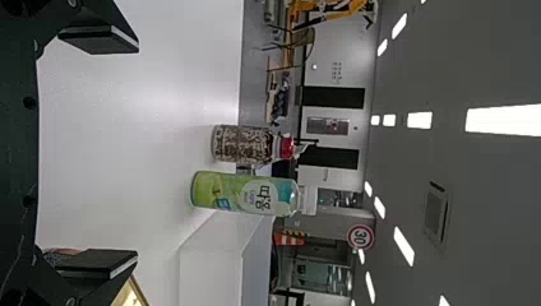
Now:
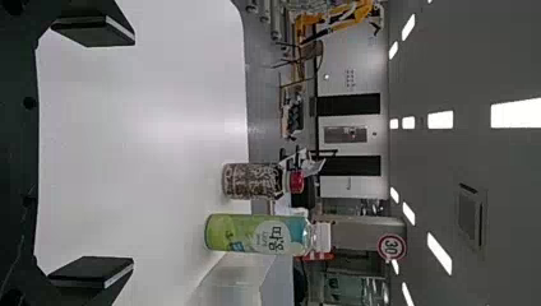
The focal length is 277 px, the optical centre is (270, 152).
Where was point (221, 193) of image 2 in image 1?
[209, 155]
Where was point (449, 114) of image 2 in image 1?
[428, 114]
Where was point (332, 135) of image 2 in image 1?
[314, 126]
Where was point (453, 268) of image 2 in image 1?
[415, 260]
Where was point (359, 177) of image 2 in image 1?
[336, 170]
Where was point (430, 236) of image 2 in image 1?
[397, 230]
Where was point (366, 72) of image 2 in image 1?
[354, 66]
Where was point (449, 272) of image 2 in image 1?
[411, 263]
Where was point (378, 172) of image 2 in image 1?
[355, 166]
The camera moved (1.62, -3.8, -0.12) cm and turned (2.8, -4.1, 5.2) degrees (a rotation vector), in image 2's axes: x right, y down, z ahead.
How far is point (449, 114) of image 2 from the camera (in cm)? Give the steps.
Same point in image 1: (428, 114)
Lens distortion: small
Corrected for the turn = (428, 114) rotated by (-2.8, 4.1, -5.2) degrees = (450, 111)
Disparity in y = 111 - 114 = -3 px, too small to triangulate
Estimated depth ~ 438.1 cm
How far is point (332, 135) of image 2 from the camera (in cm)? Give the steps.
Same point in image 1: (314, 126)
Lens distortion: small
Corrected for the turn = (314, 126) rotated by (-2.8, 4.1, -5.2) degrees = (332, 135)
Disparity in x = 332 - 332 = 0 px, too small to triangulate
Estimated depth ~ 884.9 cm
